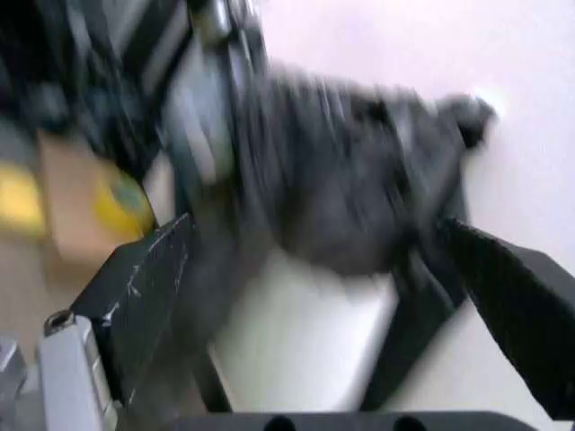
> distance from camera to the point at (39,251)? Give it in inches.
21.8 inches
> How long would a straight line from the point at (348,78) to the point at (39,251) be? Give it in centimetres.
65.2 centimetres
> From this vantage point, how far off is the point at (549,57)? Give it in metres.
0.415 metres
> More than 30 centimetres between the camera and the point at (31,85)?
yep
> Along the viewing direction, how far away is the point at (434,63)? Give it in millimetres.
504 millimetres
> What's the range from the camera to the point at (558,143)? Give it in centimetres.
39.1 centimetres
